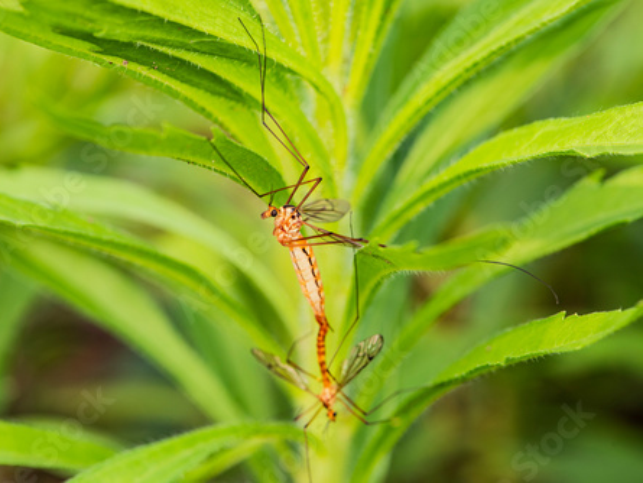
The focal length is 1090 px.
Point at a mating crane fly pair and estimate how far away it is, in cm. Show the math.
Position in the image: (308, 268)
Endpoints: (262, 25), (334, 418)
Apparent span = √((334 − 262)² + (418 − 25)²) = 400 px
Physical span ≈ 5.1 cm
Distance from the camera = focal length × physical span ÷ apparent span = 1090 × 5.1 ÷ 400 = 13.9 cm
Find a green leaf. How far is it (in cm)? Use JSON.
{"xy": [137, 213], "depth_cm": 16.5}
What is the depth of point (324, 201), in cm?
13.6
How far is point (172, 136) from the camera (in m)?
0.12
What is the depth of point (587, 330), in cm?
11.9
